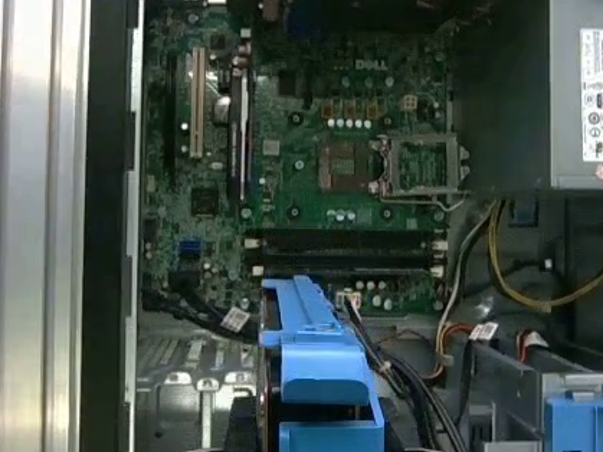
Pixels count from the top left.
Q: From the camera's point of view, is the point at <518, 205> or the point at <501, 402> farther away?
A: The point at <518, 205>.
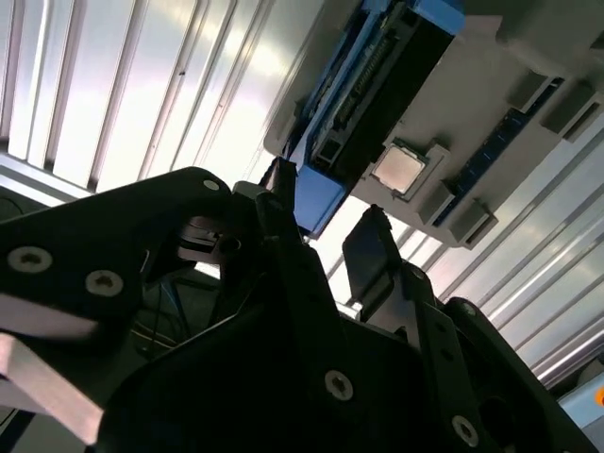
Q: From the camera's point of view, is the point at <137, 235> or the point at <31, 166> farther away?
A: The point at <31, 166>.
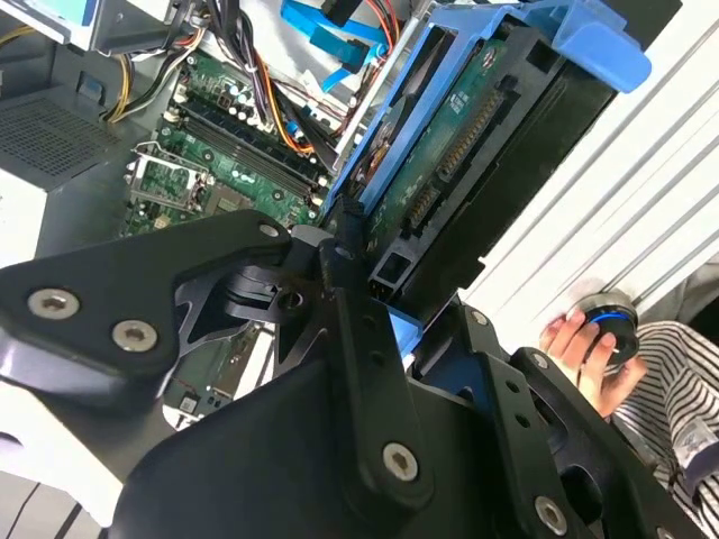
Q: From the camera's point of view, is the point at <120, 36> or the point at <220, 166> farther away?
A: The point at <220, 166>.
